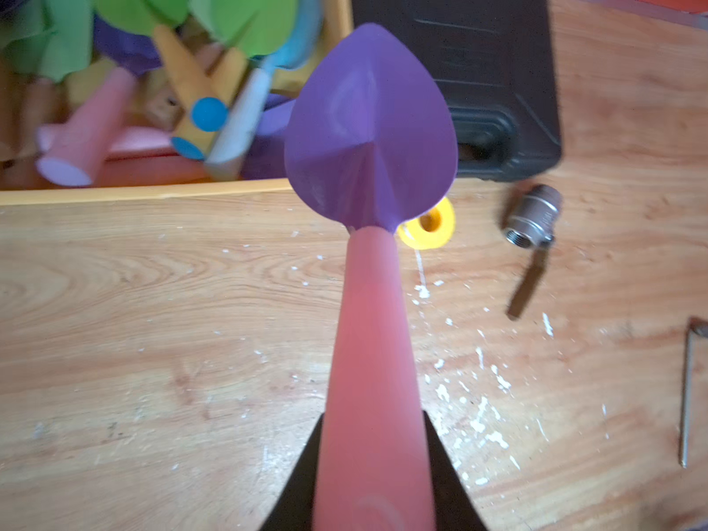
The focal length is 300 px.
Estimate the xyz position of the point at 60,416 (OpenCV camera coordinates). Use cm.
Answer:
(-23.6, 11.4, 25.9)

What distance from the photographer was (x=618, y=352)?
1.264ft

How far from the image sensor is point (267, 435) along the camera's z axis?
0.29 metres

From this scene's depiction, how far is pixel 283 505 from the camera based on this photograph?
2.47 inches

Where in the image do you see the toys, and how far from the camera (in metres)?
[79, 142], 0.201 metres

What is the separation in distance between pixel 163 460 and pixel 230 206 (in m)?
0.22

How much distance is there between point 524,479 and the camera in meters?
0.35

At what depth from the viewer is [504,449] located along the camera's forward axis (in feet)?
1.13

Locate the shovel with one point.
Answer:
(369, 137)

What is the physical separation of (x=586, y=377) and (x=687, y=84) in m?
0.46

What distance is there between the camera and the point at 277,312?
295 millimetres

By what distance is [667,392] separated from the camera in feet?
1.32

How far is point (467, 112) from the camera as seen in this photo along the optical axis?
0.27 m

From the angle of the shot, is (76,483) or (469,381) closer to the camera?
(76,483)

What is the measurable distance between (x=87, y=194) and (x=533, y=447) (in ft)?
1.59

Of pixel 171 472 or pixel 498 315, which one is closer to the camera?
pixel 171 472

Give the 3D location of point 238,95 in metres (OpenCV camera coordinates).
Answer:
(-0.100, -0.140, 0.265)

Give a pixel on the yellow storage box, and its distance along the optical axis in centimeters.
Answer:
[125, 195], 20.6 centimeters

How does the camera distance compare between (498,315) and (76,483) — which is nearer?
(76,483)

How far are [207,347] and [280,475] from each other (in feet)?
0.44
